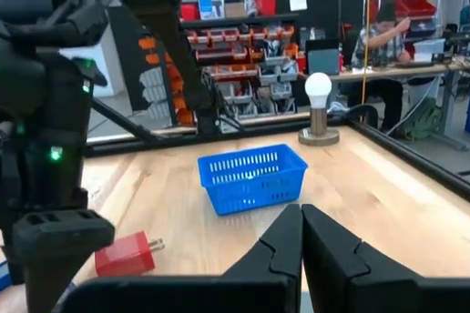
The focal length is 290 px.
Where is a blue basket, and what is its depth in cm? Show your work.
Position in the image: (240, 190)
Edge pixels: (205, 187), (305, 169)
Span in pixels = √((305 - 205)² + (187 - 169)²) = 102 px
True span ≈ 14.6 cm
Distance = focal length · true span / span in pixels = 290 · 14.6 / 102 = 41.5 cm
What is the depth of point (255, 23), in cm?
215.8
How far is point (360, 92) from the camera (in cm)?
258.2
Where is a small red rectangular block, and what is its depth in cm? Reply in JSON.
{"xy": [125, 259], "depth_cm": 32.2}
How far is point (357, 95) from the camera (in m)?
2.604
